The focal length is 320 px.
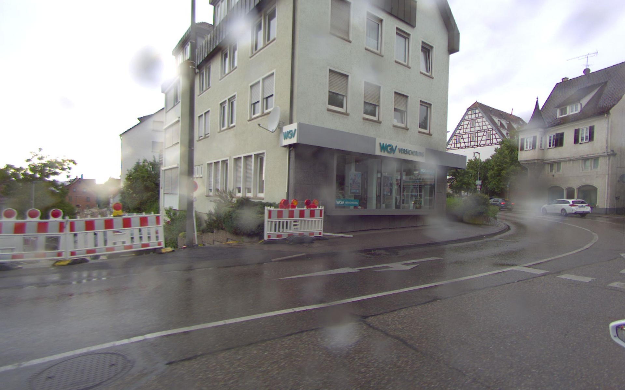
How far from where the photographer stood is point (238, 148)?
1498 cm

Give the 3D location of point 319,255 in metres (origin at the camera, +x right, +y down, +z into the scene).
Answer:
(0.16, 1.86, 10.71)

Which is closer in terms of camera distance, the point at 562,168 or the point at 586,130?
the point at 586,130

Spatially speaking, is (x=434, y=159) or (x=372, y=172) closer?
(x=372, y=172)

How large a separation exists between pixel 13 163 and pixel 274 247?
46.2 metres

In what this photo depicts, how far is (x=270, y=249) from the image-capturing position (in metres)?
10.1

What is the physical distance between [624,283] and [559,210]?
27818 millimetres

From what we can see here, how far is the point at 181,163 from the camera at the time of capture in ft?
70.0

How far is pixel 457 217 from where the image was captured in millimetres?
19676

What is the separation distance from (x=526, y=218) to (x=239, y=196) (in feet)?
128

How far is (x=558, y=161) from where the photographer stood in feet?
116

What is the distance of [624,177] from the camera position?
30972 mm

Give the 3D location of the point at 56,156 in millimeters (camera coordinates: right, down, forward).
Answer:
(-34274, -5156, 42441)

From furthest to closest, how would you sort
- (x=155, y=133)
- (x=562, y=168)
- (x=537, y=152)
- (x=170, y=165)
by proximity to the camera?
(x=155, y=133) > (x=537, y=152) > (x=562, y=168) > (x=170, y=165)

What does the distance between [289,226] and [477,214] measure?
12.9m

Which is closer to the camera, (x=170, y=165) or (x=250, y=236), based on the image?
(x=250, y=236)

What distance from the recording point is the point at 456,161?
1659 centimetres

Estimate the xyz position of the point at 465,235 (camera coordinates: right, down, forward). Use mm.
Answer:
(6031, 1455, 12877)

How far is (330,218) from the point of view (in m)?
12.4

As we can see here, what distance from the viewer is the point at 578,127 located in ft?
108

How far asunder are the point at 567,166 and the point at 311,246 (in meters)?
36.1

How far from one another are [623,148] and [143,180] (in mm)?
47580

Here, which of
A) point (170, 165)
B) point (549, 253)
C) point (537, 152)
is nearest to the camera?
point (549, 253)
